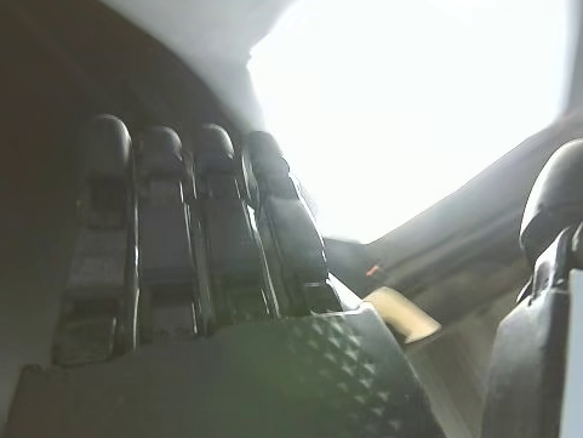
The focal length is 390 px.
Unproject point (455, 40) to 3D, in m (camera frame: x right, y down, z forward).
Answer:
(0.259, -0.282, 0.623)

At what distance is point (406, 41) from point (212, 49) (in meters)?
0.282

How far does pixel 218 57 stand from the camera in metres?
0.514

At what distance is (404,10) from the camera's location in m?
0.552

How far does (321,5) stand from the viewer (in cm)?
50.6

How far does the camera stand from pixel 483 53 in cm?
66.6

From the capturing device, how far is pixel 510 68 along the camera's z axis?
27.92 inches

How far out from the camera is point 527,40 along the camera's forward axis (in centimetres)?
67.7

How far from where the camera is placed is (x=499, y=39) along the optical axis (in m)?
0.657

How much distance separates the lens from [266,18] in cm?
49.4

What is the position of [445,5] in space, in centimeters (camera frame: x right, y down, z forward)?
(22.2, -30.8, 57.3)

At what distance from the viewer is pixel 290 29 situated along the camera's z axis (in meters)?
0.512

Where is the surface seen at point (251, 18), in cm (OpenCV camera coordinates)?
(-4.7, -23.6, 49.0)
